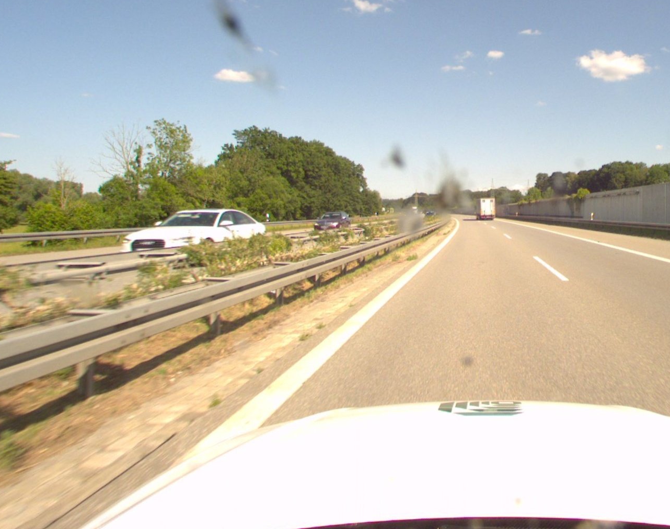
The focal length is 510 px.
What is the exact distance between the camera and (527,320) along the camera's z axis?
667 cm

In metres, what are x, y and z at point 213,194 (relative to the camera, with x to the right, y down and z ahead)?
(-16.57, -10.45, 81.57)

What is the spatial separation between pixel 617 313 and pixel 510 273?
202 inches

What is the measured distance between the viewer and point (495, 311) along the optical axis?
7429 millimetres

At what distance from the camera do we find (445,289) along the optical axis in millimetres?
9883

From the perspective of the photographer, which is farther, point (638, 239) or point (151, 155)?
point (151, 155)

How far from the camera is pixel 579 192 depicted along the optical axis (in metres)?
44.8

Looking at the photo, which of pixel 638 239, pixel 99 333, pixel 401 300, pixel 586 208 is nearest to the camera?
pixel 99 333

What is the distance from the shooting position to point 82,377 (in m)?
4.86

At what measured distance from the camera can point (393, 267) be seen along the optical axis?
14.9 m

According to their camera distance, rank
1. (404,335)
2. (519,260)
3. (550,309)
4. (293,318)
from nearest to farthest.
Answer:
1. (404,335)
2. (550,309)
3. (293,318)
4. (519,260)

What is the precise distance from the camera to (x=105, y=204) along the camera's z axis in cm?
6989

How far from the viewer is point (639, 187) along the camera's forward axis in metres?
30.2

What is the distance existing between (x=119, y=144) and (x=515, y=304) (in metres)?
69.7

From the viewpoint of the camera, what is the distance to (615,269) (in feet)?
37.5

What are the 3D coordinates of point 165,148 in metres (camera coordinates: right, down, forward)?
(-20.73, -15.19, 73.15)

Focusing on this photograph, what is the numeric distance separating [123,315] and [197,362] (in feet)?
5.08

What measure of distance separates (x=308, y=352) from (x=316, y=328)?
1.18m

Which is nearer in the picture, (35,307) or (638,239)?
(35,307)

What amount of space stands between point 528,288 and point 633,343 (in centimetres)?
424

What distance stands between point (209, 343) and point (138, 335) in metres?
1.74

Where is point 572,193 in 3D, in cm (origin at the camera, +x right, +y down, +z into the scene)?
(2501, -717, 4902)

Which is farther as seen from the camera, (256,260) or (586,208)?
(586,208)
